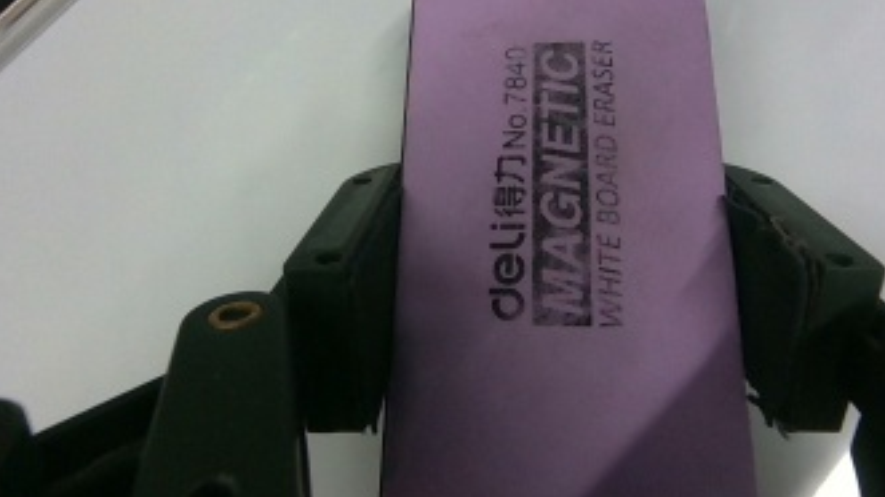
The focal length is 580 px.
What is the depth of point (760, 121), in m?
0.118
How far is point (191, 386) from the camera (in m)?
0.054
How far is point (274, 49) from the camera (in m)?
0.142
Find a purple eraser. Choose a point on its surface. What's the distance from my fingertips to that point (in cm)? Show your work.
Where the fingertips would meet: pixel (549, 228), depth ≈ 11.4 cm
Purple eraser: pixel (568, 407), depth ≈ 7.4 cm
Forward = object depth - fingertip depth = 7.4 - 11.4 = -4.0 cm
Right of the fingertips ≈ -0.1 cm
Down from the fingertips ≈ 2.0 cm
Straight-line distance = sqrt(forward^2 + right^2 + down^2) = sqrt((-4.0)^2 + (-0.1)^2 + 2.0^2) = 4.5 cm
